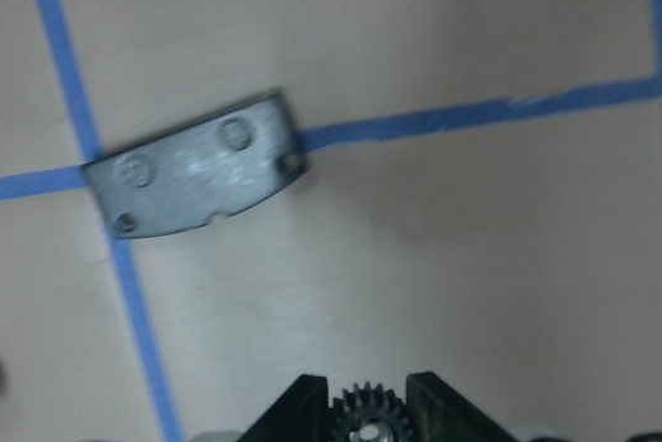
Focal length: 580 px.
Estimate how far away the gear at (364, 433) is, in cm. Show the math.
True size ≈ 1.7 cm
Edges: (332, 429), (413, 439)
Size in the image = sqrt((413 - 332)^2 + (439 - 429)^2) = 82 px
Distance = focal length * true size / size in the image = 580 * 1.7 / 82 = 12.0 cm
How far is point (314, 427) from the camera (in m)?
0.132
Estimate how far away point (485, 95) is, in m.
0.236
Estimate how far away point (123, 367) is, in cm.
27.1
